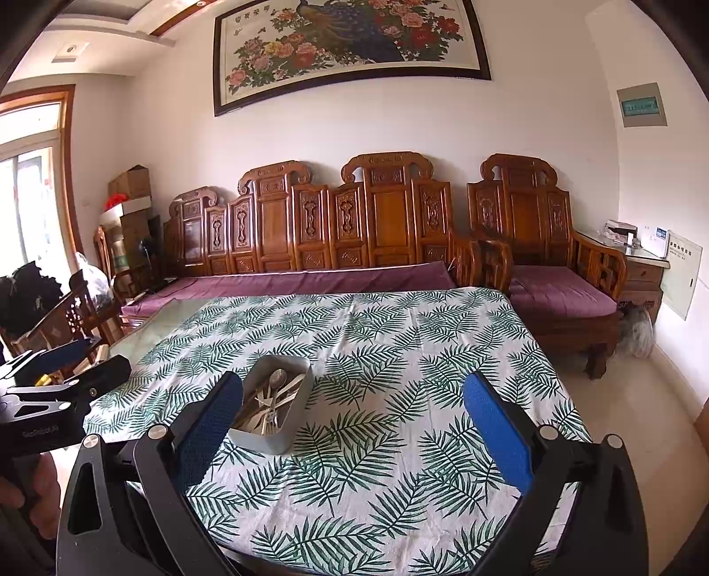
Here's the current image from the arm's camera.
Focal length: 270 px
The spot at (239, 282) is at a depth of 1.541 meters.
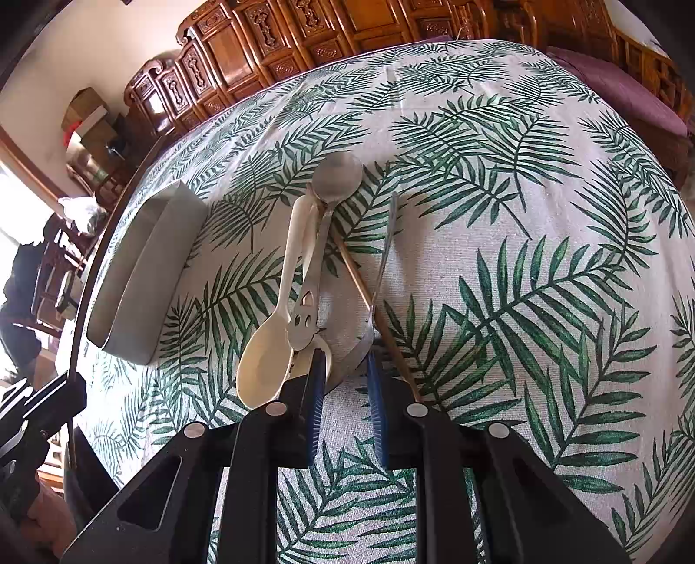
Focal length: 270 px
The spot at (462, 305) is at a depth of 0.133 meters.
